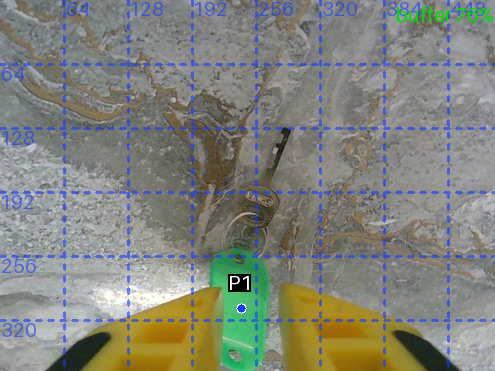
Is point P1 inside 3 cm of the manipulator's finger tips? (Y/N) Y
